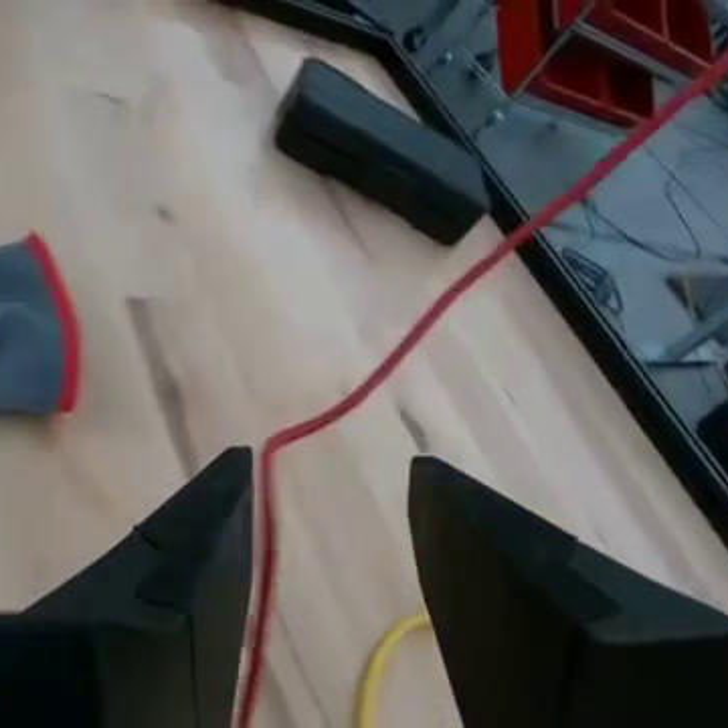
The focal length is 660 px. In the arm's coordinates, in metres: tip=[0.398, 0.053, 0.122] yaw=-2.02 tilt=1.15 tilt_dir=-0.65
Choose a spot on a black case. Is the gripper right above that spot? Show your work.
Black case: at (344, 132)
Going straight down, the gripper lands at: (130, 696)
Offset right in the picture ~ 0.079 m
Offset up in the picture ~ 0.343 m
Picture right, in the arm's axes = (cos(yaw), sin(yaw)) = (cos(-2.02), sin(-2.02)) = (-0.434, -0.901)
Picture up, in the arm's axes = (-sin(yaw), cos(yaw)) = (0.901, -0.434)
Move = offset right * picture right + offset up * picture up = 0.079 * (-0.434, -0.901) + 0.343 * (0.901, -0.434) = (0.275, -0.220) m
Target = tip + move = (0.398, 0.053) + (0.275, -0.220) = (0.673, -0.167) m
Length of the move = sqrt(0.275**2 + (-0.220)**2) = 0.352 m
Lined up (within 0.02 m)? 0.352 >= 0.02, so no
